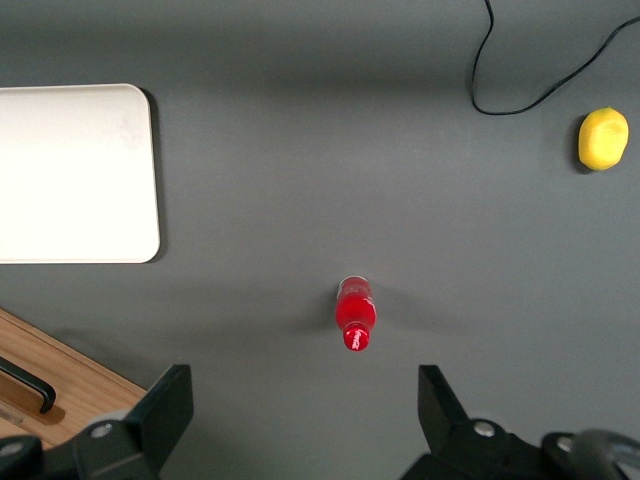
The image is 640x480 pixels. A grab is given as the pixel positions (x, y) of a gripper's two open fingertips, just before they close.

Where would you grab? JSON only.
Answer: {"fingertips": [[336, 346], [377, 313]]}

